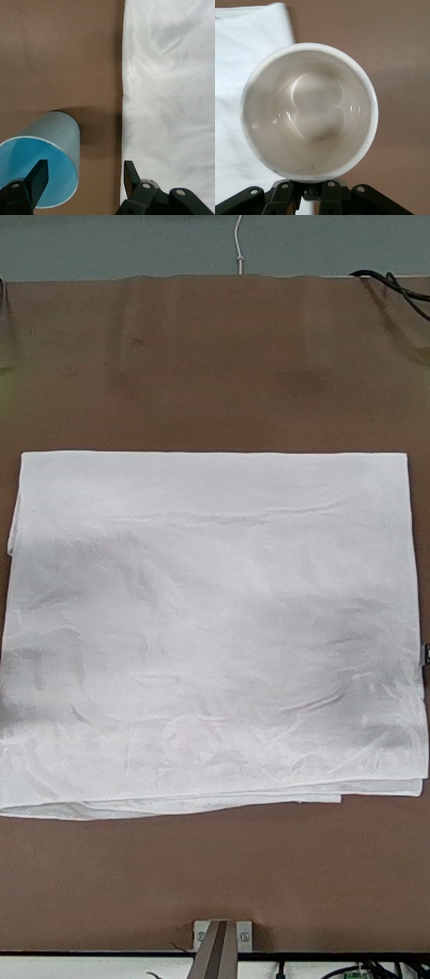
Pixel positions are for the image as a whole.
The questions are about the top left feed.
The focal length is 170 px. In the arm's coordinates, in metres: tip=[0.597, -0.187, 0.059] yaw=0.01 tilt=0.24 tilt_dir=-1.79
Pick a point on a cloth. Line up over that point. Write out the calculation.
Cloth: pixel (184, 89)
Where the gripper would land: (90, 141)
Error right in the picture ≈ 0.105 m
Error up in the picture ≈ 0.071 m
Picture right, in the arm's axes = (cos(yaw), sin(yaw)) = (cos(0.01), sin(0.01)) = (1.000, 0.010)
Picture up, in the arm's axes = (-sin(yaw), cos(yaw)) = (-0.010, 1.000)
Move = error right × picture right + error up × picture up = 0.105 × (1.000, 0.010) + 0.071 × (-0.010, 1.000) = (0.104, 0.072) m
New position = tip + move = (0.597, -0.187) + (0.104, 0.072) = (0.701, -0.115) m
Length of the move = √(0.104² + 0.072²) = 0.126 m
Lined up before moving (within 0.02 m)? 0.126 ≥ 0.02, so no
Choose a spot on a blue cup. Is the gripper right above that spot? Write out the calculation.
Blue cup: pixel (32, 156)
Where the gripper would land: (90, 141)
Error right in the picture ≈ -0.064 m
Error up in the picture ≈ 0.000 m
Picture right, in the arm's axes = (cos(yaw), sin(yaw)) = (cos(0.01), sin(0.01)) = (1.000, 0.010)
Picture up, in the arm's axes = (-sin(yaw), cos(yaw)) = (-0.010, 1.000)
Move = error right × picture right + error up × picture up = -0.064 × (1.000, 0.010) + 0.000 × (-0.010, 1.000) = (-0.064, -0.001) m
New position = tip + move = (0.597, -0.187) + (-0.064, -0.001) = (0.533, -0.188) m
Length of the move = √((-0.064)² + (-0.001)²) = 0.064 m
Lined up (within 0.02 m)? 0.064 ≥ 0.02, so no
